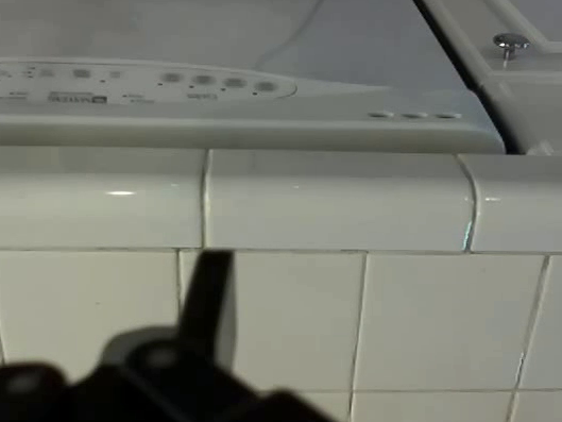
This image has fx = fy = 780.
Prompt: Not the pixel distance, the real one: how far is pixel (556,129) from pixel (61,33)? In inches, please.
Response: around 15.8 in

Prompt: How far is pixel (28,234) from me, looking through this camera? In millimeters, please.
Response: around 449 mm

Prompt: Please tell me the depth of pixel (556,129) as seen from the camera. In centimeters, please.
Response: around 52.2 cm

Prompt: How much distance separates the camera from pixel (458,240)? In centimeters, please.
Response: around 46.1 cm

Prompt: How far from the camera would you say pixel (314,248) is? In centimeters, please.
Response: around 46.1 cm

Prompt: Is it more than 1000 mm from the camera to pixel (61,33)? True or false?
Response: false

